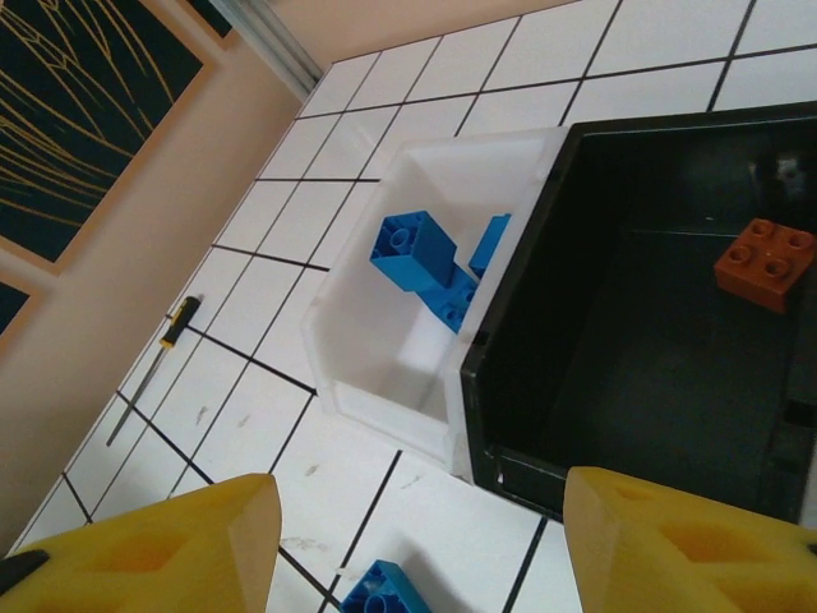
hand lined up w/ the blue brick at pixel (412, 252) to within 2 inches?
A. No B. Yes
B. Yes
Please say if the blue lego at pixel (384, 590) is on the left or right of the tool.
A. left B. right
A. left
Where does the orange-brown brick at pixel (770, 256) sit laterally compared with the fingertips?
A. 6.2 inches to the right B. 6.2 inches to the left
A. 6.2 inches to the right
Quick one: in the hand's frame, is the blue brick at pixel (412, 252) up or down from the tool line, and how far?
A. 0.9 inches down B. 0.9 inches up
A. 0.9 inches down
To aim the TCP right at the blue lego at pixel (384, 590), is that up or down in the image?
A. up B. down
B. down
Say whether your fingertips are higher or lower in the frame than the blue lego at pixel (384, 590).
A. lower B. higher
B. higher
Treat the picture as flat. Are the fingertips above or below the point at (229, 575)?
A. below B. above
B. above
